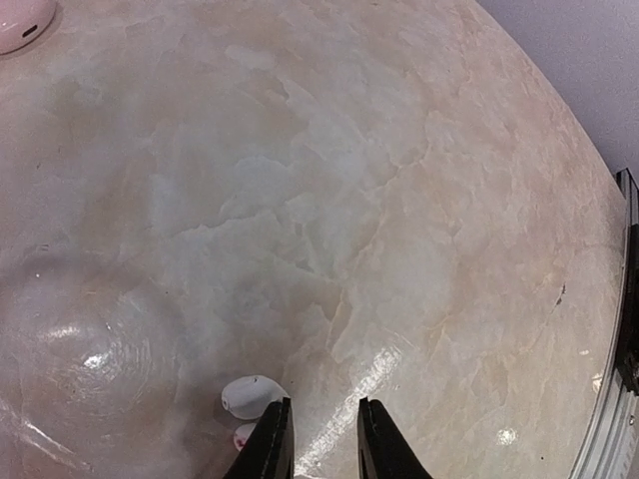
> Between pixel (346,36) and pixel (106,285), which is nearer the lens?
pixel (106,285)
> Can you tell how far pixel (332,277) is from the camera, in metres?
0.14 meters
> Tell me the distance between the camera and pixel (402,39). (in metres)
0.21 meters
> Estimate how far pixel (279,16) lies from pixel (106,285) in the physical scene. (in metres)
0.17 meters
> need distance pixel (551,391) to pixel (402,39)
(in metres)
0.25 meters
> How far away does pixel (551,391) sit from the point where this was shot, in metres?
0.17 meters
> How far away from the viewer does pixel (279,16) sit, in metres?
0.17 meters
